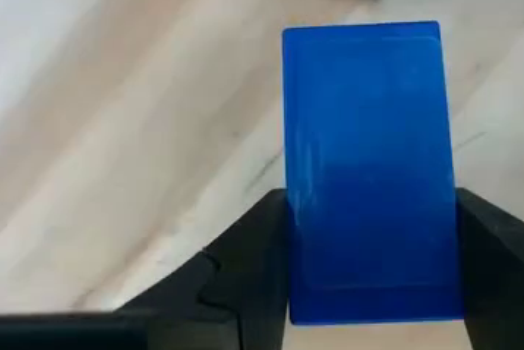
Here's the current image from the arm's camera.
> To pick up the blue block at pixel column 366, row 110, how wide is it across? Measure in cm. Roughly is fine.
approximately 3 cm
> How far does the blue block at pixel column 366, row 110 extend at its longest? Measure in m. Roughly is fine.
approximately 0.06 m
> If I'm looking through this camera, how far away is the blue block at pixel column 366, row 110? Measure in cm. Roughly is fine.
approximately 9 cm
